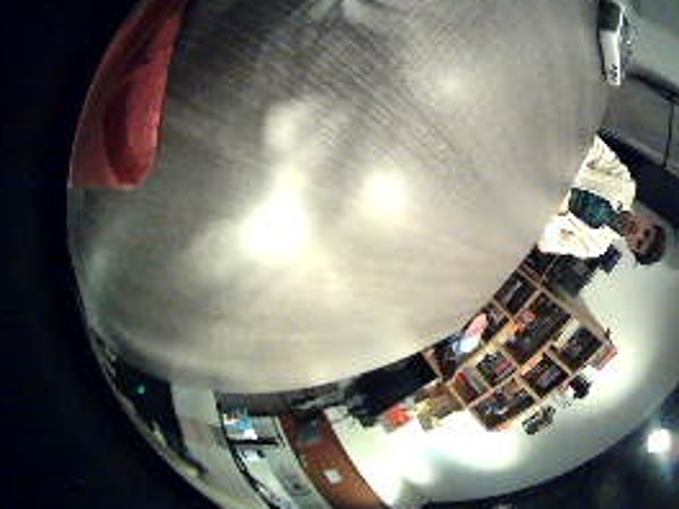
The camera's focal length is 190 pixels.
measured depth of pixel (397, 214) (cm) = 12
camera-to-pixel (451, 361) distance (cm) = 132
pixel (474, 170) or pixel (266, 68) farther away = pixel (474, 170)
real distance pixel (237, 235) to pixel (466, 289) (cm) = 28
range delta pixel (466, 289) minus pixel (237, 235) (cm) = 15
depth reading for pixel (376, 75) (cm) = 6
